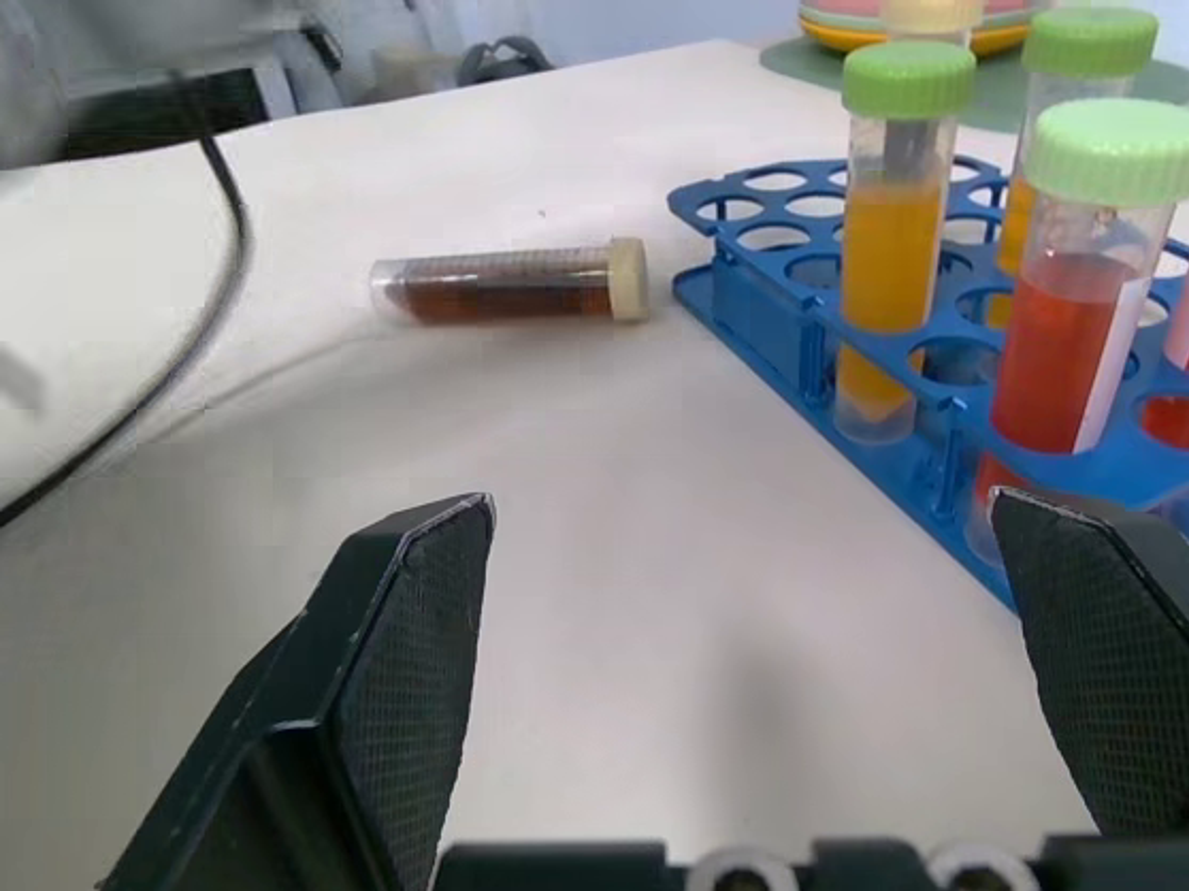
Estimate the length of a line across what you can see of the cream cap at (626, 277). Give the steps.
Physical size: about 3.4 cm
Edges: (623, 237), (630, 320)
Size in pixels = sqrt((630 - 623)^2 + (320 - 237)^2) = 83 px
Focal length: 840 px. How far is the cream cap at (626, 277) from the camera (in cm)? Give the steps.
Depth = focal length * physical size / size in pixels = 840 * 3.4 / 83 = 34.4 cm
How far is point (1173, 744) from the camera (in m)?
0.068
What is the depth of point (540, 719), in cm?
20.1
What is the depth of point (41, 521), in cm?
27.4
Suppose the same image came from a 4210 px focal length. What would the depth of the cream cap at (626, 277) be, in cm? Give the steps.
Depth = focal length * physical size / size in pixels = 4210 * 3.4 / 83 = 172.5 cm
